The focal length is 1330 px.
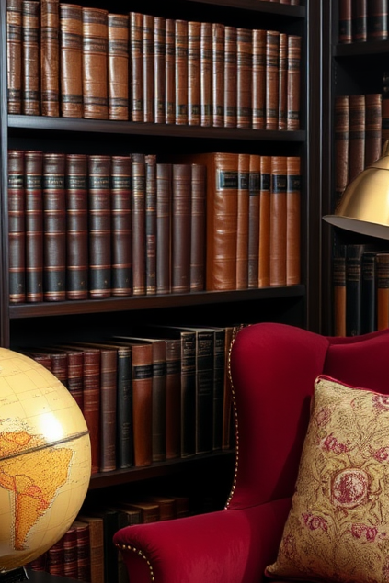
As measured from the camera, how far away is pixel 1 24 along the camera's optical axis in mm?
3186

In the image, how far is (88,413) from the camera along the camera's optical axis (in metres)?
3.46

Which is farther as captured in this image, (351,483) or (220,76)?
(220,76)

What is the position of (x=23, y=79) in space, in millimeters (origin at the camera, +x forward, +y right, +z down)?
(3284, -421, -522)

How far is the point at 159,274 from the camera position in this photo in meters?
3.62

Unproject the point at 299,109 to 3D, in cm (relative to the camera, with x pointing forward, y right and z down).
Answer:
(395, 31, -54)

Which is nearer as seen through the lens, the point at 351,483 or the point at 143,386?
the point at 351,483

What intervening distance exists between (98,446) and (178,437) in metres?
0.28

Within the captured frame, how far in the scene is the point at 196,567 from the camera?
3.00 metres

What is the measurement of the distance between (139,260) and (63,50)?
59 centimetres

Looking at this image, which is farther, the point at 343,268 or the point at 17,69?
the point at 343,268

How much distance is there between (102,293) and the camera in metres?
3.47

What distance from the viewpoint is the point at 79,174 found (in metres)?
3.42

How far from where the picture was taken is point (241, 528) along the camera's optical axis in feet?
10.4

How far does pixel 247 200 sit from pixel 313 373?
0.62 m

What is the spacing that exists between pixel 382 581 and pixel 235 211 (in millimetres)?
1249

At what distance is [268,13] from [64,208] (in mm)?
944

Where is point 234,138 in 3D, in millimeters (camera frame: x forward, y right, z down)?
(3732, 113, -429)

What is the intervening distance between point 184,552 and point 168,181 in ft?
3.63

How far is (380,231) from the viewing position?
3042 mm

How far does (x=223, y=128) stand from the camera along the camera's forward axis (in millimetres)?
3701
